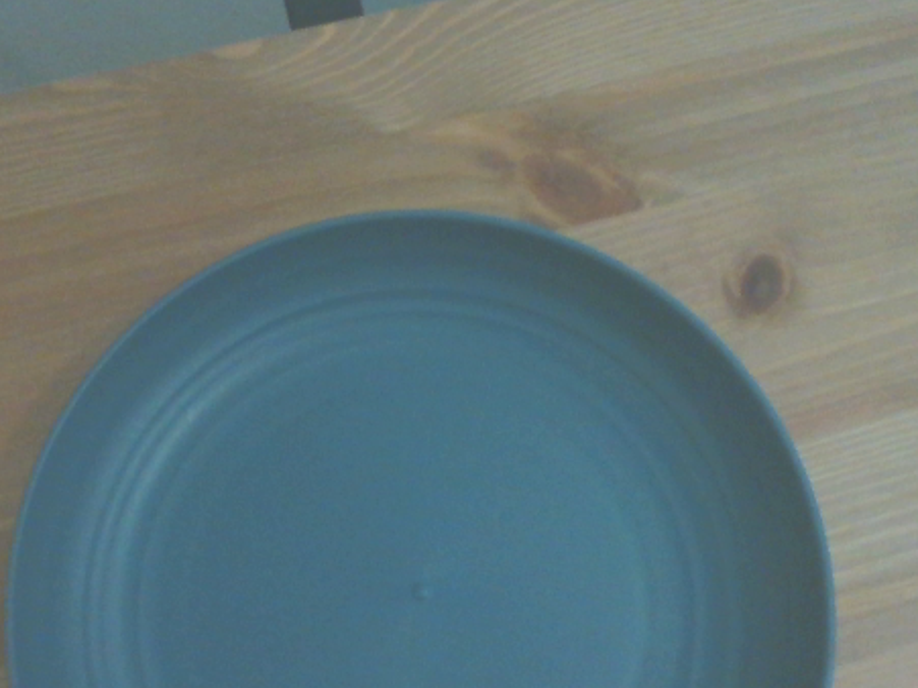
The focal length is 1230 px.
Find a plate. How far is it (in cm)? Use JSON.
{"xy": [418, 575], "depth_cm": 32.0}
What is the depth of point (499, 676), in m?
0.312
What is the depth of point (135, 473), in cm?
31.9
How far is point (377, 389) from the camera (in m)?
0.337
